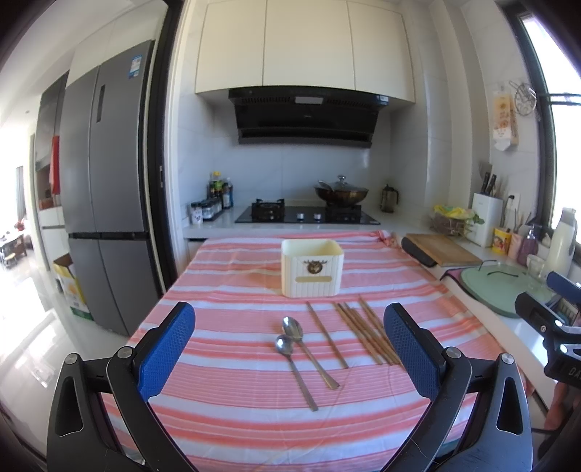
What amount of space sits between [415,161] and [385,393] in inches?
48.57

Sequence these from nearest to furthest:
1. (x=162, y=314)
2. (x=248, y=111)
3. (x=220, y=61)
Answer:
(x=162, y=314), (x=220, y=61), (x=248, y=111)

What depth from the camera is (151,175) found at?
2.771 feet

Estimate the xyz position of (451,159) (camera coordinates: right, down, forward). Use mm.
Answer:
(930, -457, 967)

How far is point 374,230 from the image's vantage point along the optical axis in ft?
3.330

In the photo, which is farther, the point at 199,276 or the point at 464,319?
the point at 199,276

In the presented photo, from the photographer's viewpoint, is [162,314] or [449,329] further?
[162,314]

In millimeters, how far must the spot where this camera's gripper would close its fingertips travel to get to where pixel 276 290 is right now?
505

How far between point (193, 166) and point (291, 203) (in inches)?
28.24

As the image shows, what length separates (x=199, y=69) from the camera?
91.7 cm

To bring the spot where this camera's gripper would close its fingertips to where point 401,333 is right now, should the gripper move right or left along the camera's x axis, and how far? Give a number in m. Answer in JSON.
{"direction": "right", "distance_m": 0.051}

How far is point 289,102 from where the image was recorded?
44.60 inches

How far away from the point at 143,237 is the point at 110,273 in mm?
419

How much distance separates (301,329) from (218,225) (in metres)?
0.764

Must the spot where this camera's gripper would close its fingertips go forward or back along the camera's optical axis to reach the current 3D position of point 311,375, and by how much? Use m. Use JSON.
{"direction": "forward", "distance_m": 0.217}

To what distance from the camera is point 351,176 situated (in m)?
1.496

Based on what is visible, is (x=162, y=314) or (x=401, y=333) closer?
(x=401, y=333)

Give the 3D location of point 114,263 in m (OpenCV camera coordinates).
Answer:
(-1.007, 0.132, 1.012)

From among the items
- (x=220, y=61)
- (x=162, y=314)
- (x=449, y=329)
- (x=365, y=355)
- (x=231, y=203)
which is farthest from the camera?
(x=231, y=203)

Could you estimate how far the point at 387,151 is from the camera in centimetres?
142.6

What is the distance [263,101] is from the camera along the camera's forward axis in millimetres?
1088

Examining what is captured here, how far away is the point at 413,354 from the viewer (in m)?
0.073

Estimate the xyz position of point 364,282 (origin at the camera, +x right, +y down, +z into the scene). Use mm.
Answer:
(235, 130, 660)

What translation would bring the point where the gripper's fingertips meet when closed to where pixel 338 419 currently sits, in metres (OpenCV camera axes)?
(0.076, 0.236, 0.122)

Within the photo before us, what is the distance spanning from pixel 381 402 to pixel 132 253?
123.1 cm

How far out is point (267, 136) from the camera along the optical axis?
132.1 centimetres

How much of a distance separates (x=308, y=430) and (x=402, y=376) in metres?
0.199
